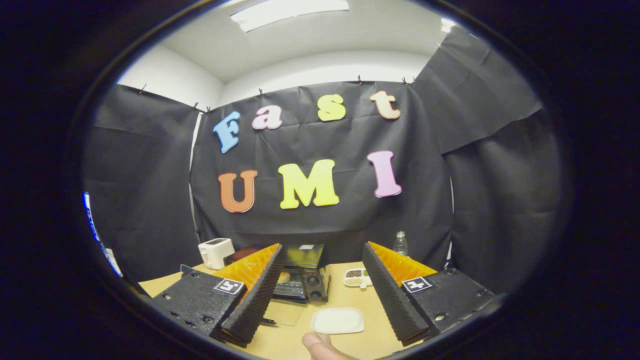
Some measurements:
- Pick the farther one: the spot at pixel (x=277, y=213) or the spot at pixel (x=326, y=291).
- the spot at pixel (x=277, y=213)
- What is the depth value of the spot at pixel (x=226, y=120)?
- roughly 104.8 cm
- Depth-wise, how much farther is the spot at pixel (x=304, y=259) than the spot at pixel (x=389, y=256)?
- roughly 33.7 cm
